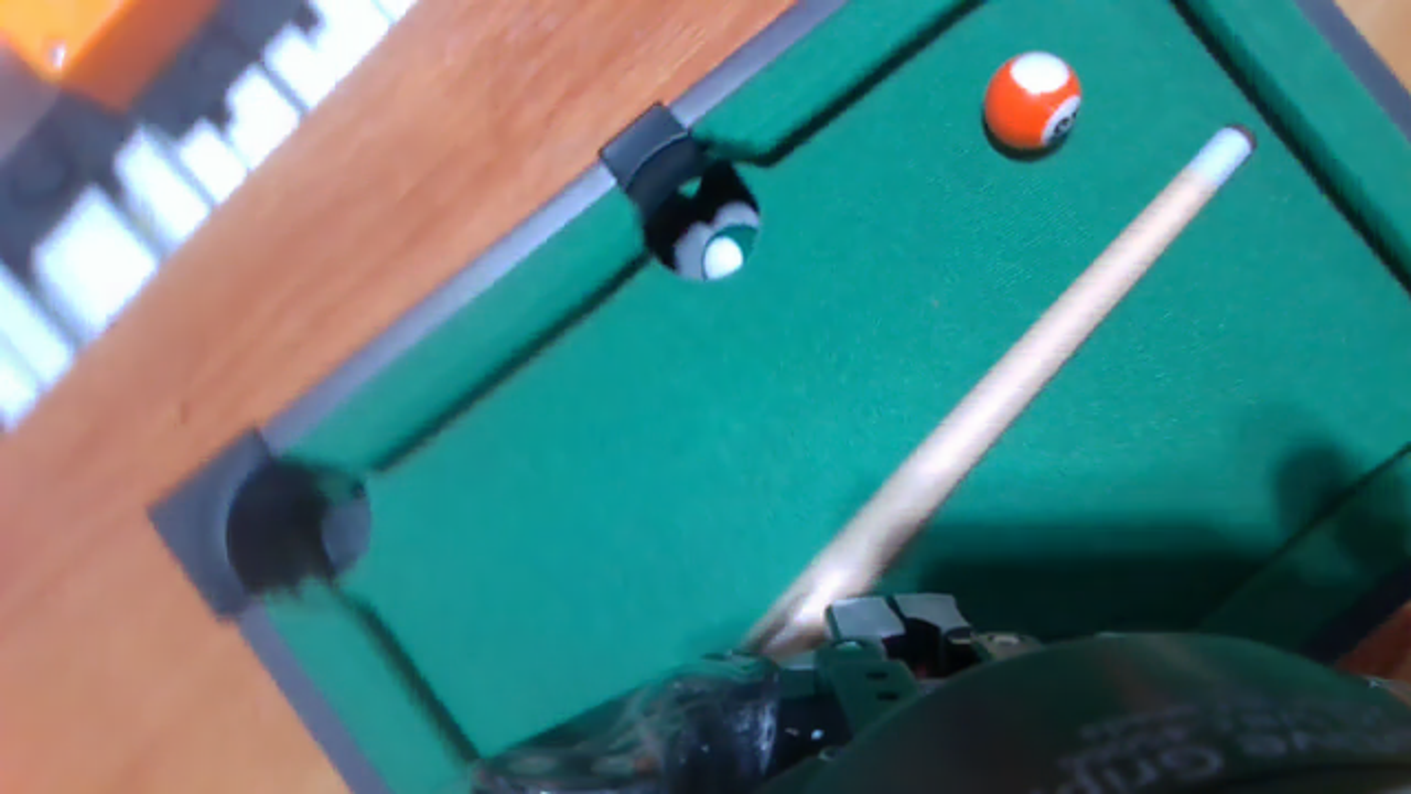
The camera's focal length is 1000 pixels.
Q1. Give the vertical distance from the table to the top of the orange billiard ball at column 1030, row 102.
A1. 7.4 centimeters

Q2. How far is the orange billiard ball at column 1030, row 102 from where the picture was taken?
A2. 28.4 centimeters

